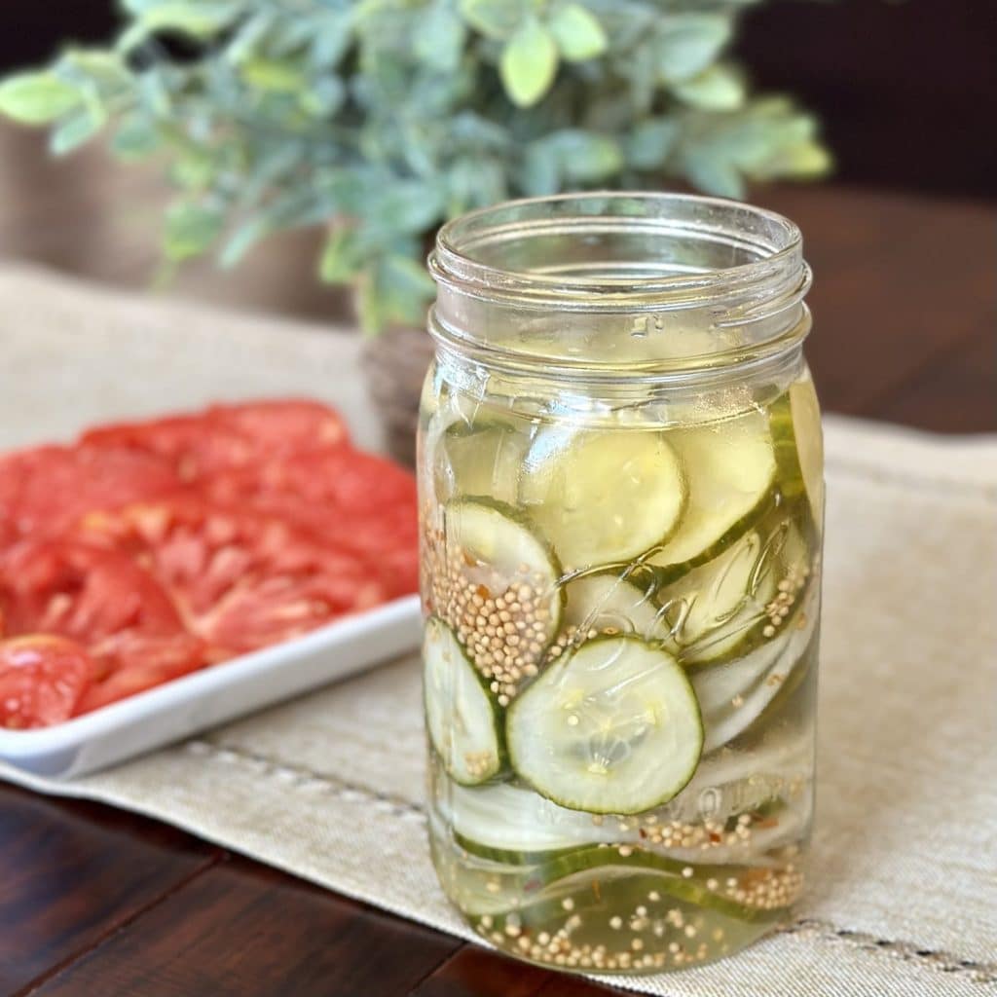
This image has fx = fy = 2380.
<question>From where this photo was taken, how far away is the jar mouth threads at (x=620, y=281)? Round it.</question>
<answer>approx. 53 centimetres</answer>
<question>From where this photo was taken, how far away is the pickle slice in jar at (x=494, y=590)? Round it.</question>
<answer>approx. 55 centimetres</answer>
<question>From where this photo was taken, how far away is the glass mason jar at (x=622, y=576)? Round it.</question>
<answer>approx. 54 centimetres</answer>
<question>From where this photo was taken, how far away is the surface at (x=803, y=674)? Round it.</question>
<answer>approx. 57 centimetres</answer>
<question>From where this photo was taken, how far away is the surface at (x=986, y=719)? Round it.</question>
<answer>approx. 69 centimetres</answer>
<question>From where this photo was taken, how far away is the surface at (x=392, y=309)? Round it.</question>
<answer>approx. 82 centimetres</answer>
